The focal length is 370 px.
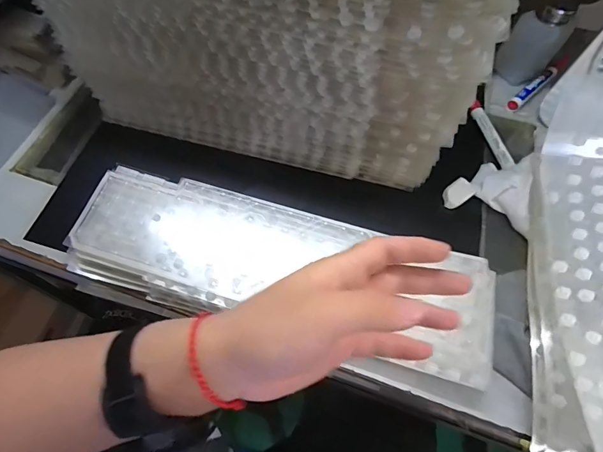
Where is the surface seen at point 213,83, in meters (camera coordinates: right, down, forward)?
(-0.089, -0.142, 0.365)

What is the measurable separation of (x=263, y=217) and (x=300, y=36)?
0.173 metres

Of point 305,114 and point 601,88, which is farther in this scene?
point 601,88

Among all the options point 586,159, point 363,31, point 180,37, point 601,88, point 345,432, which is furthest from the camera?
point 345,432

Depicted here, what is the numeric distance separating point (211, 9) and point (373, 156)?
0.745ft

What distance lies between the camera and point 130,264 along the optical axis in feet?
1.156

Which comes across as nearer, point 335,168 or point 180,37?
point 180,37

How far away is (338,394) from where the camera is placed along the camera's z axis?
0.586 meters

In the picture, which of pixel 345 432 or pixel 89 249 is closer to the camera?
pixel 89 249

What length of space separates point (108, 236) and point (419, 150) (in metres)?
0.345

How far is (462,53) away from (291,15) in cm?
13.4

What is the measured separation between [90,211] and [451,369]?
38.3 centimetres

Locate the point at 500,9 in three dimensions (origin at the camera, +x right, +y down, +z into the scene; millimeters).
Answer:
(135, -148, 268)

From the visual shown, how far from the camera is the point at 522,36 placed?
53.2 centimetres

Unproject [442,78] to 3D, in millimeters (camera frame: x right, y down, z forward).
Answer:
(113, -119, 313)

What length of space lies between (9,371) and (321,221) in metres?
0.291

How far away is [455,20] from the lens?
0.283 m

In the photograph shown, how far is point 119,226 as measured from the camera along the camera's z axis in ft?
1.206

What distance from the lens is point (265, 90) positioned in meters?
0.363

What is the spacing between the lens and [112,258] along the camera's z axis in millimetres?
356

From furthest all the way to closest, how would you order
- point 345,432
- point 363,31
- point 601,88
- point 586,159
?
point 345,432 > point 601,88 > point 586,159 > point 363,31

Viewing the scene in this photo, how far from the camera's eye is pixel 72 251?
356 mm

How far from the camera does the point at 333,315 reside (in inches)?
7.53
